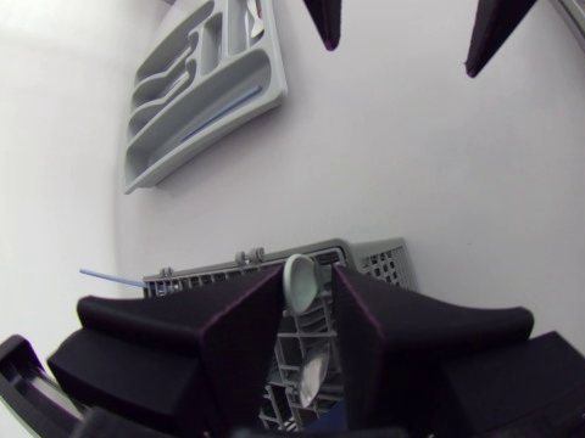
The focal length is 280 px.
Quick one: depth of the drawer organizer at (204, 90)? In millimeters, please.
332 mm

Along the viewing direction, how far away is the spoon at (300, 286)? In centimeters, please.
11.0 cm

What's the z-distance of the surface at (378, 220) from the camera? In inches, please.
8.9 in

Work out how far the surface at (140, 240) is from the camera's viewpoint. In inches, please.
19.9 in

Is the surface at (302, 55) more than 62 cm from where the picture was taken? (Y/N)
N

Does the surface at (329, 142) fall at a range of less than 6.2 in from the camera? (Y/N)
N

